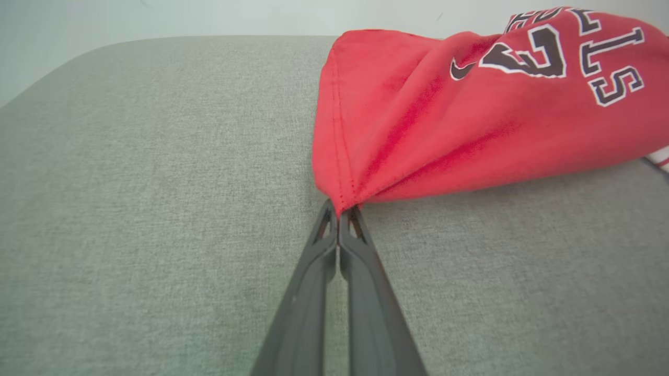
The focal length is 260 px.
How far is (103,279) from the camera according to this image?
0.116 metres

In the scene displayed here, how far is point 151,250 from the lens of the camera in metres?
0.124

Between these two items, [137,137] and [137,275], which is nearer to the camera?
[137,275]

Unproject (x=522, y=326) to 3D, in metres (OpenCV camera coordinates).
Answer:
(0.090, 0.061, 0.114)

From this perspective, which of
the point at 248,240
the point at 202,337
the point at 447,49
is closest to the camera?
the point at 202,337

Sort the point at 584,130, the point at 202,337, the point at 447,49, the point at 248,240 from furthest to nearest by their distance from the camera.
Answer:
the point at 447,49 > the point at 584,130 > the point at 248,240 > the point at 202,337

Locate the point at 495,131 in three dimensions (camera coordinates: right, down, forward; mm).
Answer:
(102, -42, 153)

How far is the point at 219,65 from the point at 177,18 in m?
0.333

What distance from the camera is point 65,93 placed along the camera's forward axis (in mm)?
218

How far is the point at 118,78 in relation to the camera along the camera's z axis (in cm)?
23.2

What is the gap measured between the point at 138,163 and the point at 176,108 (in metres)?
0.060

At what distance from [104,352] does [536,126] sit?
262 mm

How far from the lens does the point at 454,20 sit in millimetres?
503

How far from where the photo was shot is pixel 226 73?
231 millimetres

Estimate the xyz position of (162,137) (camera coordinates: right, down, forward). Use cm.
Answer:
(-11.8, -4.2, 17.0)

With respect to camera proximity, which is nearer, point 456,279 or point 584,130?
point 456,279

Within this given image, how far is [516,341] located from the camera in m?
0.110

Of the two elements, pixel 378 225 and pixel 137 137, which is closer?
pixel 378 225

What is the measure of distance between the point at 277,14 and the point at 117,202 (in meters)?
0.477

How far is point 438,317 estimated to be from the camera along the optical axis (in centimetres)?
11.4

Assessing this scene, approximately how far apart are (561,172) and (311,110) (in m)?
0.177

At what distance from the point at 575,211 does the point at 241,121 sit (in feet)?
0.758

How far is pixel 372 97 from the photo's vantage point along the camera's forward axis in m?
0.192
